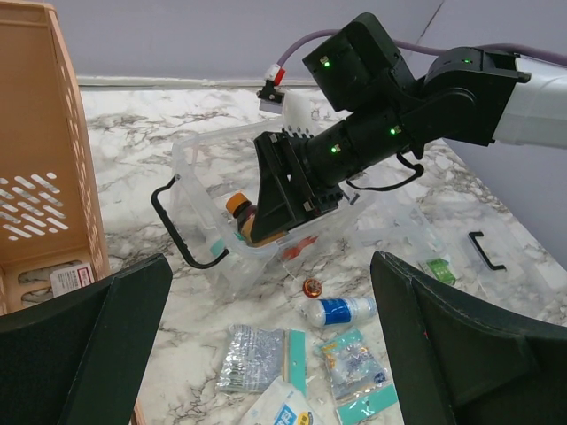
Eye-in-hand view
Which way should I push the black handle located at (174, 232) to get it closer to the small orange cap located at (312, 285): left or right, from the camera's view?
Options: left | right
right
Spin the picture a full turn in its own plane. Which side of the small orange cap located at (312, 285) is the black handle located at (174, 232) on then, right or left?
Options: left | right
left
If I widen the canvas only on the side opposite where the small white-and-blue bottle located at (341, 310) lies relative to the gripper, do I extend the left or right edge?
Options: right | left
left
